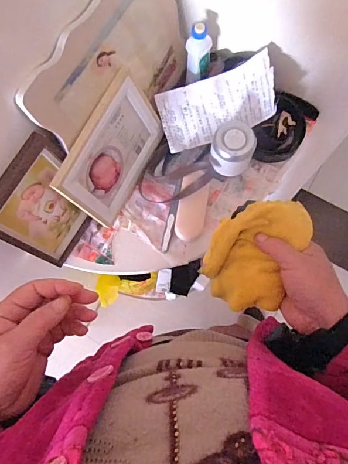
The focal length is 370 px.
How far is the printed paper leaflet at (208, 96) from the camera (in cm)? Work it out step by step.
Endpoints: (163, 129), (274, 80)
Physical size ≈ 21.1 cm
Size in the image = √((274 - 163)² + (129 - 80)²) = 121 px
Depth = focal length · physical size / size in the image = 370 · 21.1 / 121 = 64.5 cm
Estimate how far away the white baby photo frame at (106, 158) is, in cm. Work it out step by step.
Endpoints: (143, 94), (76, 206)
Physical size ≈ 21.7 cm
Size in the image = √((143 - 76)² + (206 - 94)²) = 131 px
Depth = focal length · physical size / size in the image = 370 · 21.7 / 131 = 61.3 cm
